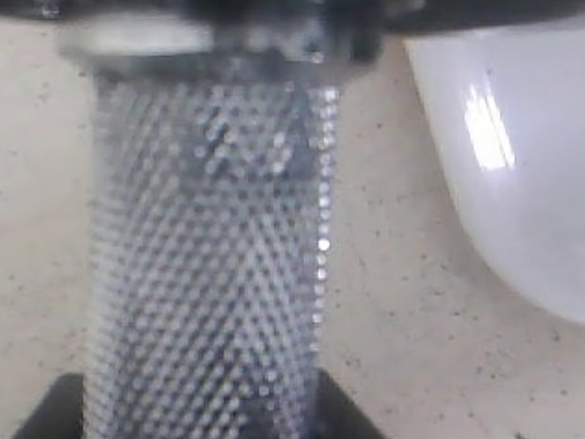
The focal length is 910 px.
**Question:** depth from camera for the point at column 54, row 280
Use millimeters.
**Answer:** 172 millimeters

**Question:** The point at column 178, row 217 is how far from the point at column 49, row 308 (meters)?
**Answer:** 0.09 meters

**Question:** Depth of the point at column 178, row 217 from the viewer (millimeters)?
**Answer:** 89 millimeters

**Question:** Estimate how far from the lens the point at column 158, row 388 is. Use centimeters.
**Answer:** 9 centimeters

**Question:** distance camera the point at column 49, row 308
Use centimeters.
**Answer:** 17 centimeters

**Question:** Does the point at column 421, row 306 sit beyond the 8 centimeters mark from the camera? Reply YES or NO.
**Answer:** YES

